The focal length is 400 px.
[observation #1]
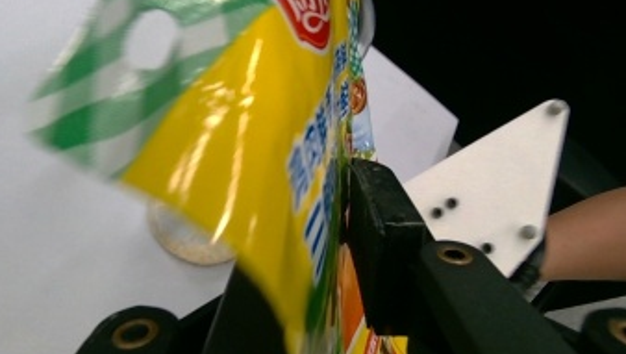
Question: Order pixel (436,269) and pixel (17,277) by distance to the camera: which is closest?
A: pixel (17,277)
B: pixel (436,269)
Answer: B

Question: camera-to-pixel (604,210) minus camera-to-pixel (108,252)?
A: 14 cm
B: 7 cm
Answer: B

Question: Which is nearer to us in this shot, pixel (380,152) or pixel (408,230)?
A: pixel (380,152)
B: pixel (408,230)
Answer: B

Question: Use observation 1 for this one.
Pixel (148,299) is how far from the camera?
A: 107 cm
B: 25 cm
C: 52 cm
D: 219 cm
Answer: B

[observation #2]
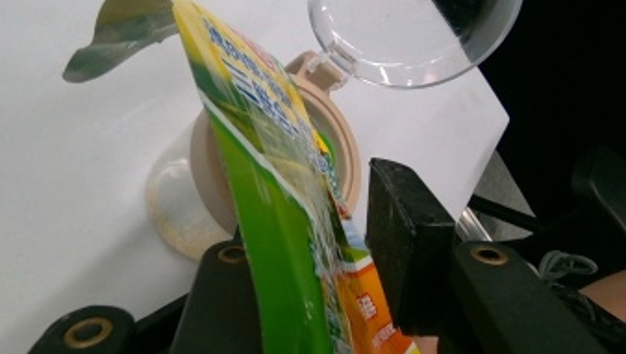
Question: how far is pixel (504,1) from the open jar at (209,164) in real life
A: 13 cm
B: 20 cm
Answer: A

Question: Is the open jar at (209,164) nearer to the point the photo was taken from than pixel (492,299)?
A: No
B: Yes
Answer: A

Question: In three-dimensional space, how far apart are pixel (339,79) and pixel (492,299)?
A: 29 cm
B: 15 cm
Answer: B

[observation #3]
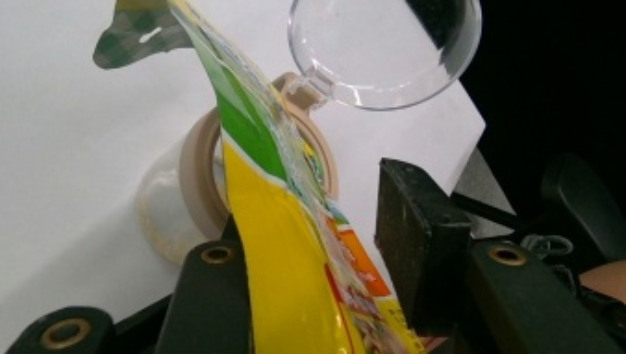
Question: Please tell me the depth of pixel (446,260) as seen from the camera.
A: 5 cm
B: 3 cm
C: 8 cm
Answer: C

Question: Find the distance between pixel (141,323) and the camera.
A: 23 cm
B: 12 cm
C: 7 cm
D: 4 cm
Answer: C

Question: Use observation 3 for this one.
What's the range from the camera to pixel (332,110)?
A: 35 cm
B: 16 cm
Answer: A

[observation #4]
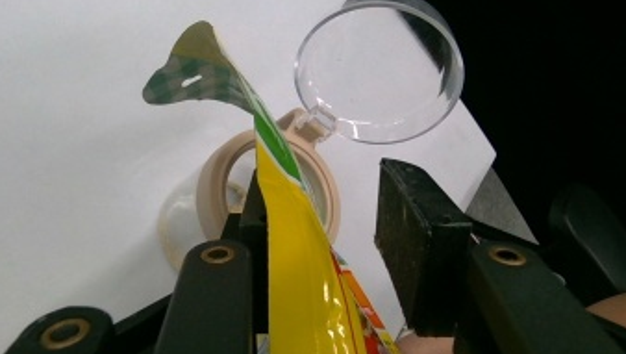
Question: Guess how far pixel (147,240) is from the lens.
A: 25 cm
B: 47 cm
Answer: A

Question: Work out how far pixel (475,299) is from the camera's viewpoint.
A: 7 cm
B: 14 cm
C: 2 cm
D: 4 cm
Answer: A

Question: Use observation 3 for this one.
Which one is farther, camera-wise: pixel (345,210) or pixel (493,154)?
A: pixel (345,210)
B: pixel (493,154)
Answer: B

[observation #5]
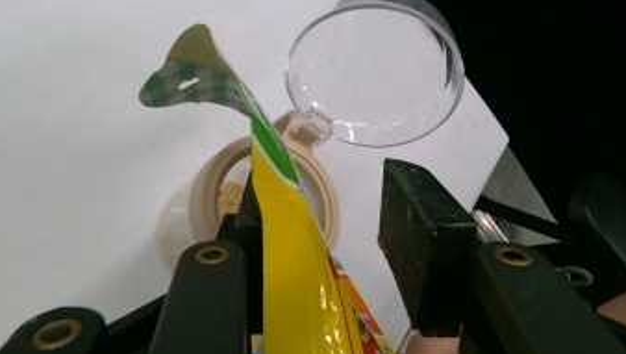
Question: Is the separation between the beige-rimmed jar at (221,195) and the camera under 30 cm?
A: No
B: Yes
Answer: B

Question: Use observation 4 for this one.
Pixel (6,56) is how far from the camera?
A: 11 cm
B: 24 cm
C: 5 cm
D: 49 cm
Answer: B

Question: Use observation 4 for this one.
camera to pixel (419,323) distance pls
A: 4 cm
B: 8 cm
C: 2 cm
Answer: B

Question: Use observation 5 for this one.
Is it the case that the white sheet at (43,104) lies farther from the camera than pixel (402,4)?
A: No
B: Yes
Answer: B

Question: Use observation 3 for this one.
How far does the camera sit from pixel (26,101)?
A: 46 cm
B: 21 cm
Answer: B

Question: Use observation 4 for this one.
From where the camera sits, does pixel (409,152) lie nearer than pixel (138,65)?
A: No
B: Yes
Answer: A

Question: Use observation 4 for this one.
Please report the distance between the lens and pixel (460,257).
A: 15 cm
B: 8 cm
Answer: B

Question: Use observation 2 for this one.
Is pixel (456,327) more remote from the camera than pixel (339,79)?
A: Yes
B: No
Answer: B

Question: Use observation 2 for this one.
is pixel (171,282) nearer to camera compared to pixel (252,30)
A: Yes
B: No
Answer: A

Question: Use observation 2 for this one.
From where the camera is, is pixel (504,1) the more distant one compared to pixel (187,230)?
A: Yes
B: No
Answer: B

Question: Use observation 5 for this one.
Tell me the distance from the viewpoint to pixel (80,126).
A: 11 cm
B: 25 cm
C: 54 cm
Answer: B

